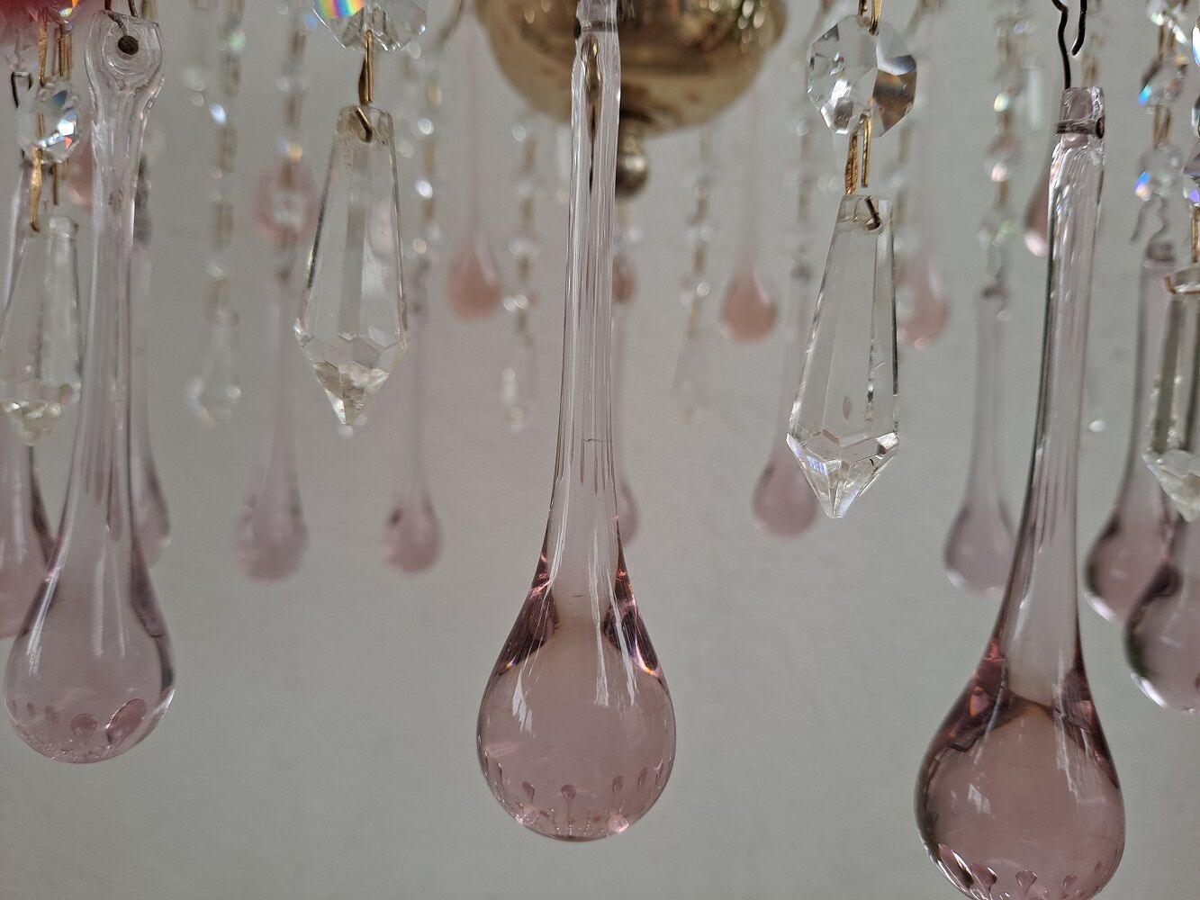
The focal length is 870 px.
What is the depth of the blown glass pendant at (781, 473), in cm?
40.9
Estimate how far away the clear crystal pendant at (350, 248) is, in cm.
13.9
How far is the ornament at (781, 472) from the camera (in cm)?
40.9
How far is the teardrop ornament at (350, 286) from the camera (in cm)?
13.9
